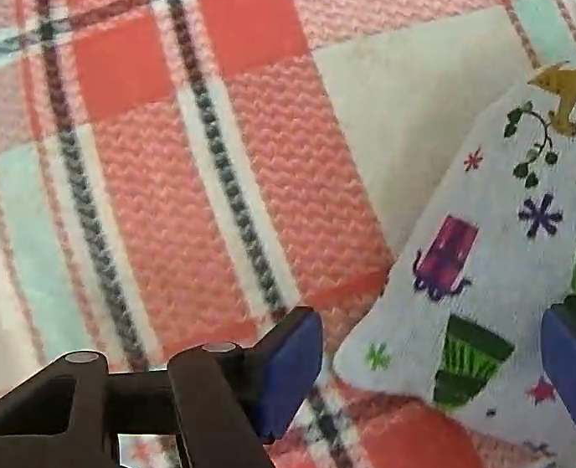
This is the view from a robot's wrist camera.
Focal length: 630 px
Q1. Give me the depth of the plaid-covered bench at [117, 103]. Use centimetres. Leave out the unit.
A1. 21.3

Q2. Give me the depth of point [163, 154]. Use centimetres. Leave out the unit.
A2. 21.0

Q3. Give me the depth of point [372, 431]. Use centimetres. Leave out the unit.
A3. 20.0

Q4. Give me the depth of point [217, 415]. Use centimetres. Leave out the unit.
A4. 8.6

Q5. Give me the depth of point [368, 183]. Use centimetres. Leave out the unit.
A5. 21.0

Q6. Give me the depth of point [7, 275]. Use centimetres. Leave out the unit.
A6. 20.5

